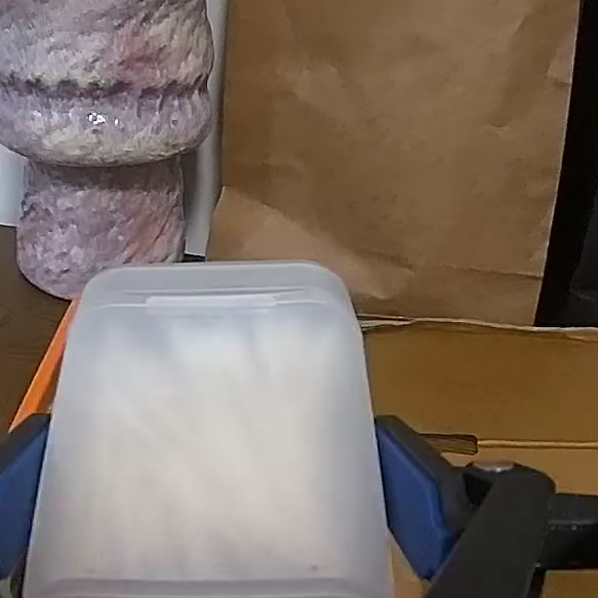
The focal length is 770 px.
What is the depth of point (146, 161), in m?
0.420
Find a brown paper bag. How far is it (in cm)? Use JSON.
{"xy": [401, 18], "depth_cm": 40.4}
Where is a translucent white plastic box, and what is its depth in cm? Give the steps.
Position in the image: (212, 472)
Endpoints: (46, 455), (376, 459)
Size in the image = √((376 − 46)² + (459 − 455)²) = 330 px
Physical size ≈ 5.5 cm
Depth = focal length × physical size ÷ size in the image = 770 × 5.5 ÷ 330 = 12.8 cm
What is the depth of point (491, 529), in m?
0.084
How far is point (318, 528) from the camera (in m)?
0.109
